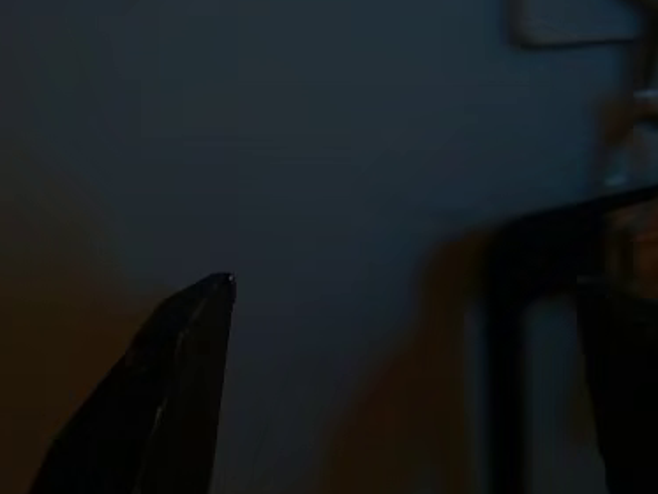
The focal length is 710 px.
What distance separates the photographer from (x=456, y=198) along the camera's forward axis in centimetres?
13.9

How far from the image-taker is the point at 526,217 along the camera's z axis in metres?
0.140

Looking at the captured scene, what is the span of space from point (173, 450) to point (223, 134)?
0.217 ft

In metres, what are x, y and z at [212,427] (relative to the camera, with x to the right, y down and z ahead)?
(-0.016, 0.025, 0.100)

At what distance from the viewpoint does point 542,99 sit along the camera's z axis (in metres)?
0.132

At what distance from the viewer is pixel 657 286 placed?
145 millimetres

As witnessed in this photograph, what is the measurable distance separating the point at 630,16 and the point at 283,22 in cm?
6.4

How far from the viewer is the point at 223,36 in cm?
12.5

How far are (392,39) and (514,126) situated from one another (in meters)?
0.029

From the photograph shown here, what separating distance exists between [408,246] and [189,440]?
0.069 metres

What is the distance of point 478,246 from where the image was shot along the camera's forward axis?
0.143 m

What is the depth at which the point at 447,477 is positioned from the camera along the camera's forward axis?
0.528 feet

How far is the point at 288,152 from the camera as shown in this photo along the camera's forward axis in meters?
0.134

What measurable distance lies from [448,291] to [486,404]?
1.11 inches

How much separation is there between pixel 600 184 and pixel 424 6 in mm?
50

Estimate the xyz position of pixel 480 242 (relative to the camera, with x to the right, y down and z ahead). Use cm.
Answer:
(3.1, -0.1, 14.3)

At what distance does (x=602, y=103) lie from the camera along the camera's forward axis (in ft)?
0.434

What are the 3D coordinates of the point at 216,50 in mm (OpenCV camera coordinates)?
(-20, -35, 126)
